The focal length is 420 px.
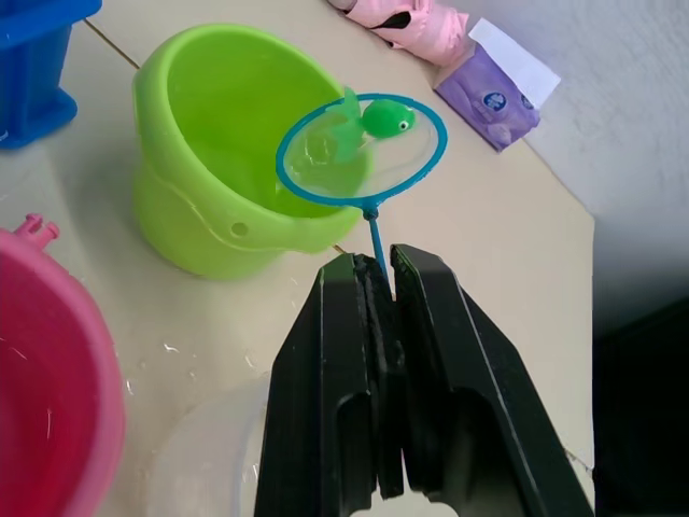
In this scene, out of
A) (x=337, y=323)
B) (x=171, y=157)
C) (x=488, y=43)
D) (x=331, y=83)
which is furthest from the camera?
(x=488, y=43)

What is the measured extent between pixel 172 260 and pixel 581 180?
0.666 metres

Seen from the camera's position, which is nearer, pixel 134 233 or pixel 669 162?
pixel 134 233

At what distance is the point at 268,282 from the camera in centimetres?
26.7

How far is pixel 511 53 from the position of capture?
1.705 ft

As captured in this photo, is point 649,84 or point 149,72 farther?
point 649,84

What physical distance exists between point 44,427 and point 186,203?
0.104 metres

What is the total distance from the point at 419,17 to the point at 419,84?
73 millimetres

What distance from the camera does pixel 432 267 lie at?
7.8cm

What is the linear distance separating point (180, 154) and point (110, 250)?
91 mm

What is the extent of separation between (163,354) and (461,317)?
0.618 feet

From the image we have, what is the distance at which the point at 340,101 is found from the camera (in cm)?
19.8

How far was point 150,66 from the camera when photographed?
0.557 feet

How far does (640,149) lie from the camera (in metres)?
0.622

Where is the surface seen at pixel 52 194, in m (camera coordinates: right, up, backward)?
(-0.150, 0.031, -0.214)

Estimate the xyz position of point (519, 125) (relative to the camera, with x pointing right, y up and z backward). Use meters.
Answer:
(0.225, 0.166, -0.543)

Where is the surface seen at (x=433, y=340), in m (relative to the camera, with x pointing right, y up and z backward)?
(0.013, -0.012, -0.061)

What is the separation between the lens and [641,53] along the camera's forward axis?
21.61 inches

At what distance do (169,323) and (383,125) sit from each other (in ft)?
0.488

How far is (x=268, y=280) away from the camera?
26.8 centimetres

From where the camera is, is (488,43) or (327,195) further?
(488,43)

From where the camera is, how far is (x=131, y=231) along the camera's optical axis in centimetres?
23.1

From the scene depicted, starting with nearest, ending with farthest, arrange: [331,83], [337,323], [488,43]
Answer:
[337,323], [331,83], [488,43]
